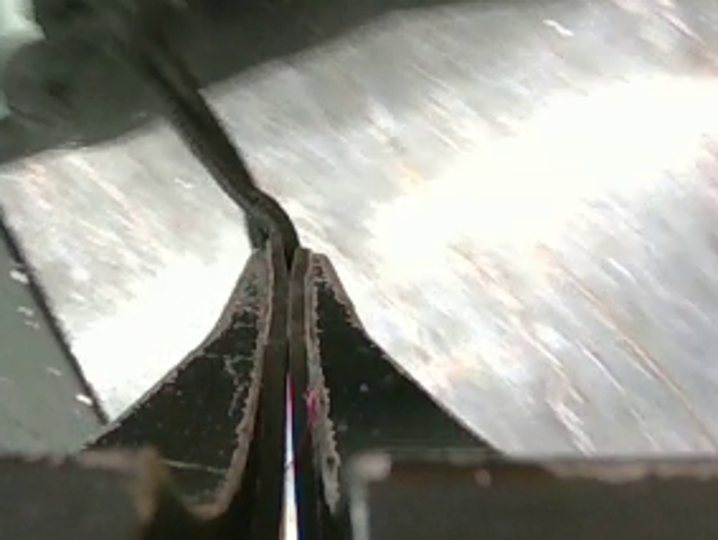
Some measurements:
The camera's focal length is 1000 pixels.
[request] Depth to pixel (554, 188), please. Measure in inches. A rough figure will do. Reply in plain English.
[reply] The camera is 11 in from pixel (554, 188).
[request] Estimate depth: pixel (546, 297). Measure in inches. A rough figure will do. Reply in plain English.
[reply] Close to 11 in.
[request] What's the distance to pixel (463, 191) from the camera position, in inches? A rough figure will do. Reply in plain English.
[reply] Maybe 11 in.
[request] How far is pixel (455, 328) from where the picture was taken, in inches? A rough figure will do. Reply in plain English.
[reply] About 12 in from the camera.
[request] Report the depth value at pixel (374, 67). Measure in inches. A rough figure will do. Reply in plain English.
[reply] I'd say 11 in.
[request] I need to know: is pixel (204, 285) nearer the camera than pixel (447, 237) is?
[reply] no
